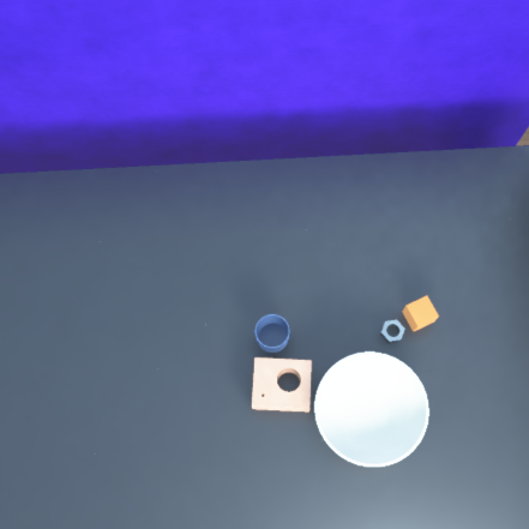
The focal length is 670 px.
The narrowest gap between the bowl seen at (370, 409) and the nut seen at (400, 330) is 1.7 inches.
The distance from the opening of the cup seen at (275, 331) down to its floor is 1.7 inches.
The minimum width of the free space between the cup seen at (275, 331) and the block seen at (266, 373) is 0.6 inches.
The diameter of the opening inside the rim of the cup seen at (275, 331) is 1.9 inches.
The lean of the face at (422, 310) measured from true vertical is 90 degrees.
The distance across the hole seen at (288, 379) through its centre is 1.4 inches.
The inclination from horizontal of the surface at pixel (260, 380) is 0 degrees.
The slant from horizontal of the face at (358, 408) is 0 degrees.
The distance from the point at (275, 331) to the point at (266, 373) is 3.2 inches.
